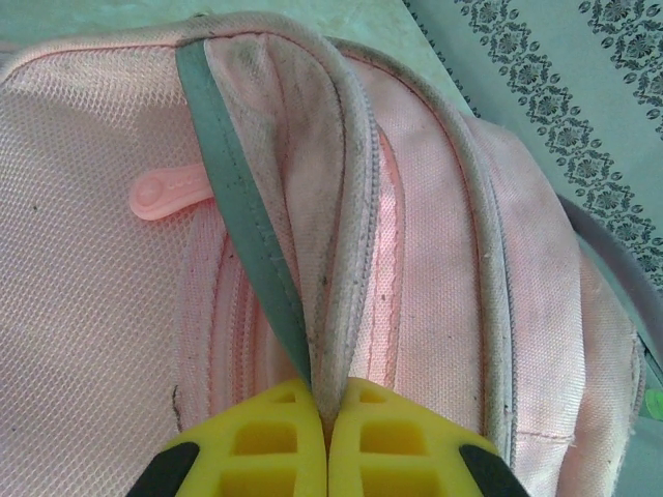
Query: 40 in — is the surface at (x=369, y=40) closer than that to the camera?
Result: Yes.
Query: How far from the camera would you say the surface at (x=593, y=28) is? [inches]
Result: Approx. 22.3 in.
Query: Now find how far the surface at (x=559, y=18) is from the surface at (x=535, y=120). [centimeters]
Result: Approx. 14.8 cm.
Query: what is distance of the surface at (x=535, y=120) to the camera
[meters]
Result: Approx. 0.668 m.
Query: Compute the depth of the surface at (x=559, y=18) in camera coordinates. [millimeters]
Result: Approx. 589 mm.
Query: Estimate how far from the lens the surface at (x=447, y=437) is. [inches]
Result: Approx. 2.6 in.
